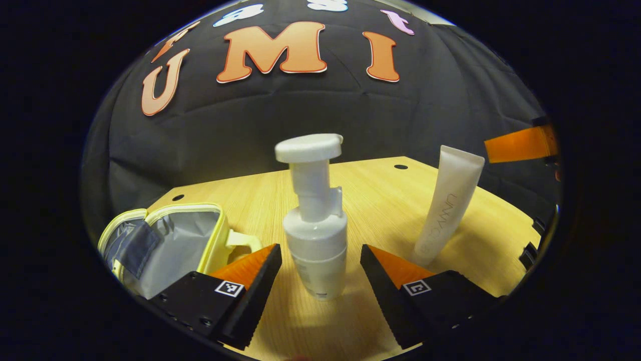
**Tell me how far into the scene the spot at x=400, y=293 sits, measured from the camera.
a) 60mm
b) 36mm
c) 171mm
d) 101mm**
a)

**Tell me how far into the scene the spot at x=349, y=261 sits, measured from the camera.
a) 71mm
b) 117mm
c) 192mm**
c)

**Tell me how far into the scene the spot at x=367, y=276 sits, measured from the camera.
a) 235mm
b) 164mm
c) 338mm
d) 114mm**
d)

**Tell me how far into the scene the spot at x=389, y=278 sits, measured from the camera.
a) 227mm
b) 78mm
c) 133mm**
b)

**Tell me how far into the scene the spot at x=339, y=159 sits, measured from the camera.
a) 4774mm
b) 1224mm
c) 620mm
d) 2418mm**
c)

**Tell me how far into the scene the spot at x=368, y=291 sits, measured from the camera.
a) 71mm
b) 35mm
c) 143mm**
c)

